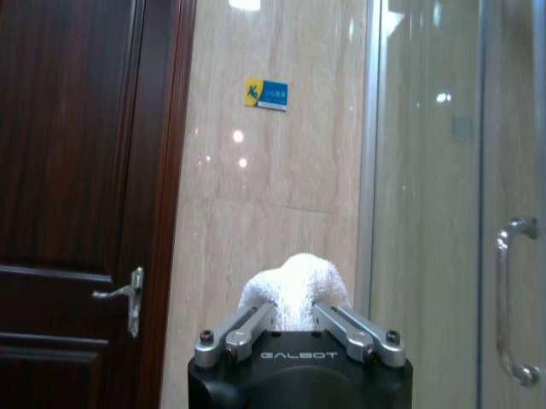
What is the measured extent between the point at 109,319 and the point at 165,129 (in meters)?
0.449

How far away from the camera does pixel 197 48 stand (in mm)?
784

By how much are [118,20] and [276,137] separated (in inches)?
23.02

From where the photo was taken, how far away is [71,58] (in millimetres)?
842

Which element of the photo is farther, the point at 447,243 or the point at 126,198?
the point at 126,198

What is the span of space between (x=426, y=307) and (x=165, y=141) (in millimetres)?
682

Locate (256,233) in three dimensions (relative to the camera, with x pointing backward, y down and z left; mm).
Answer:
(-755, 49, 53)

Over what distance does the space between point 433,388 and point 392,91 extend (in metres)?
0.555

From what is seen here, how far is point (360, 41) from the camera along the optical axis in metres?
0.825

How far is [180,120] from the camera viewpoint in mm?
748

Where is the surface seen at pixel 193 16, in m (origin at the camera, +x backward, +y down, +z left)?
(-0.776, -0.409, 0.233)

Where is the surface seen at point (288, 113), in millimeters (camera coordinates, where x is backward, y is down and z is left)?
(-789, -205, -37)

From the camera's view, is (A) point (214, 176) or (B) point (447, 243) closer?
(B) point (447, 243)

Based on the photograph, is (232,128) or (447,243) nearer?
(447,243)

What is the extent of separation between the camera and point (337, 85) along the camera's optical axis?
80.6cm

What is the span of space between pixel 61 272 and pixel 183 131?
48.2cm

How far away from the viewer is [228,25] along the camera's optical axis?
797 millimetres

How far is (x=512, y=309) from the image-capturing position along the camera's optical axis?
0.347 m

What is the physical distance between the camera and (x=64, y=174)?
0.819 m

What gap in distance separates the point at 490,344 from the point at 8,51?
128.0 centimetres

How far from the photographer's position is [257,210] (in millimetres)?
760
